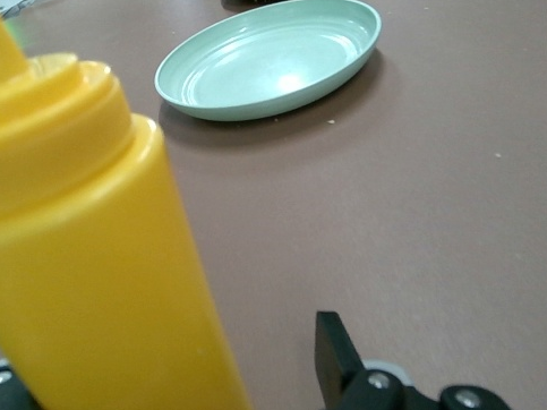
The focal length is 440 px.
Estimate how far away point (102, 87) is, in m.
0.077
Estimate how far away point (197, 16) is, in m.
0.586
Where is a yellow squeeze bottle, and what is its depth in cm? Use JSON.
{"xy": [53, 224], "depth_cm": 7.1}
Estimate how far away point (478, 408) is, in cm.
9.5
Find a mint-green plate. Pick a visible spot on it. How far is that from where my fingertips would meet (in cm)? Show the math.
Where the fingertips would meet: pixel (207, 324), depth ≈ 16.4 cm
Mint-green plate: pixel (262, 63), depth ≈ 40.0 cm
Forward = object depth - fingertip depth = 40.0 - 16.4 = 23.6 cm
Right of the fingertips ≈ 3.4 cm
Down from the fingertips ≈ -15.2 cm
Straight-line distance = √(forward² + right² + down²) = √(23.6² + 3.4² + (-15.2)²) = 28.3 cm
